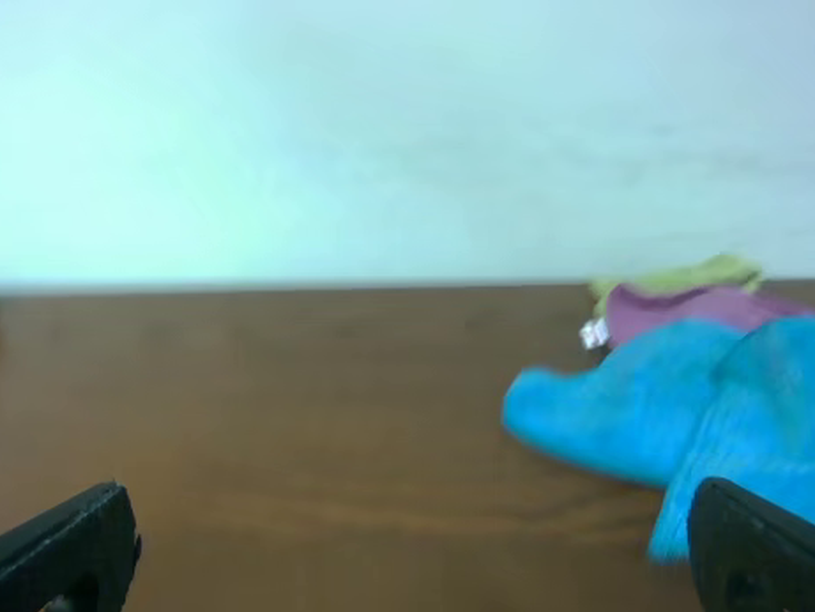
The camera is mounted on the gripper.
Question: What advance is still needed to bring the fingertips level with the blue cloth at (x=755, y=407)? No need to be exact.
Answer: about 227 millimeters

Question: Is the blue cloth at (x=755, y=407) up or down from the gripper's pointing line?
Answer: down

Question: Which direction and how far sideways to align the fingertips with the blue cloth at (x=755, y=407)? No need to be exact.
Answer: 217 millimeters to the right

